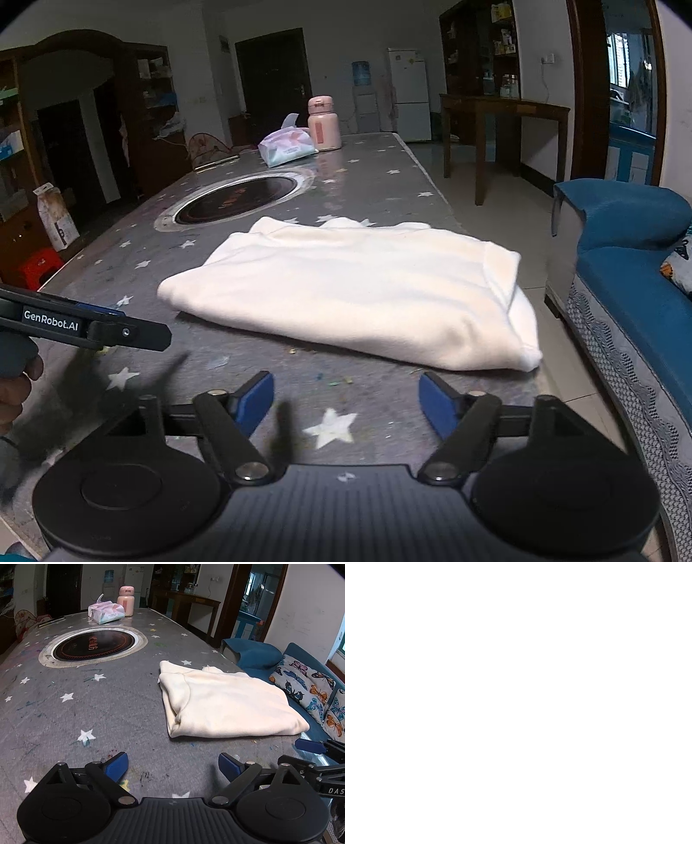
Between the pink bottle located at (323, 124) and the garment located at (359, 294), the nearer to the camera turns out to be the garment.
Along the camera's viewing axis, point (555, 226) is 39.0 inches out.
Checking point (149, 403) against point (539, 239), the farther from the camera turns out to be point (539, 239).
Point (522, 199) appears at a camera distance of 84.2 inches.
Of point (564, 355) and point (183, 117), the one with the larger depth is point (183, 117).
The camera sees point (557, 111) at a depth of 63.4 inches.
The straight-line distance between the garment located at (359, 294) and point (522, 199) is 98.0 inches.
